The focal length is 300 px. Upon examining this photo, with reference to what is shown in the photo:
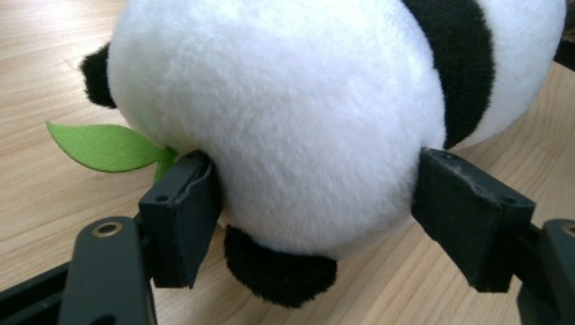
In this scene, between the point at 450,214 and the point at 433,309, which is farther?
the point at 433,309

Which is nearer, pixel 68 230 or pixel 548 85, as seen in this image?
pixel 68 230

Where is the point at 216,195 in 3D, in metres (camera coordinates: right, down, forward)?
(-0.022, 0.010, 0.089)

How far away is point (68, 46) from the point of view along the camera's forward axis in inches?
8.45

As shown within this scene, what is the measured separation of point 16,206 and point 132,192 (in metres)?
0.05

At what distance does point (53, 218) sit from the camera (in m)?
0.14

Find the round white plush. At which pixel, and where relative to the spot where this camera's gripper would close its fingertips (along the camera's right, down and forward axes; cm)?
(285,115), offset (-1.1, -1.7, -2.0)

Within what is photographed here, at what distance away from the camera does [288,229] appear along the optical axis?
0.332 feet

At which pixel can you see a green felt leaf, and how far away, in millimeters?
(102,145), 165 millimeters

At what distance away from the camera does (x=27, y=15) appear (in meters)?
0.23

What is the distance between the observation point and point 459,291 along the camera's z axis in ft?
0.50

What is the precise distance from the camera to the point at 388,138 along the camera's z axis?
0.10m

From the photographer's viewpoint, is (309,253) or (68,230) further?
(68,230)

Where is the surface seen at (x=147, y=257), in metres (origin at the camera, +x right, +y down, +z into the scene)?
(-0.032, 0.022, 0.067)

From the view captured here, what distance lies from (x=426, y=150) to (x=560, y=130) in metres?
0.28

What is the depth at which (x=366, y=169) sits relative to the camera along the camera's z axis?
9.7 centimetres

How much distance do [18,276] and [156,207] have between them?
4.08 inches

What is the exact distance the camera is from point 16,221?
13.3 centimetres

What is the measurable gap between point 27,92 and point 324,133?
19.6 cm
